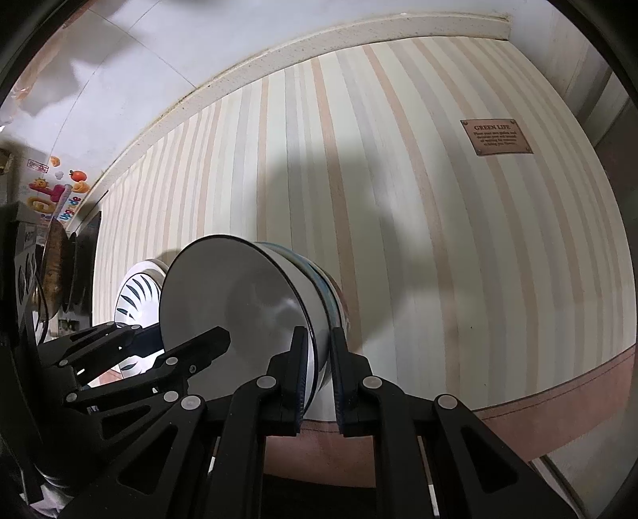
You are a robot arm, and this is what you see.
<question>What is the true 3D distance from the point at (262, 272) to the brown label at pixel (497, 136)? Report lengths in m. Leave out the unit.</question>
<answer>0.26</answer>
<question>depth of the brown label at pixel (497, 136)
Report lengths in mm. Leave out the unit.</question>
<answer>178</answer>
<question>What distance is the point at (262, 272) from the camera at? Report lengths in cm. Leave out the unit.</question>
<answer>17</answer>
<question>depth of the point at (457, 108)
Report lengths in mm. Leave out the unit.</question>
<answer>195</answer>
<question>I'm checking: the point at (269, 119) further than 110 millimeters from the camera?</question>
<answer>Yes</answer>
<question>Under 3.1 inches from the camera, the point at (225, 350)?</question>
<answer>No</answer>
